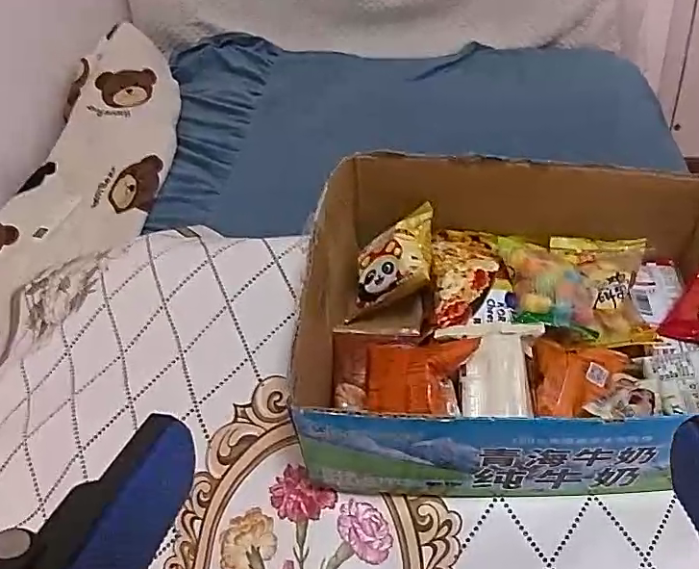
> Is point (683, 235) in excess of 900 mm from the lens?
No
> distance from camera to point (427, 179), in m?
0.491 m
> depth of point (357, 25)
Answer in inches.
63.0 in
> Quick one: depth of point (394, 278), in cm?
46.1 cm
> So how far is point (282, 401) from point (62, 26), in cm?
137.8 cm
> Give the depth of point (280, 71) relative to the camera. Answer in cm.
158.6 cm
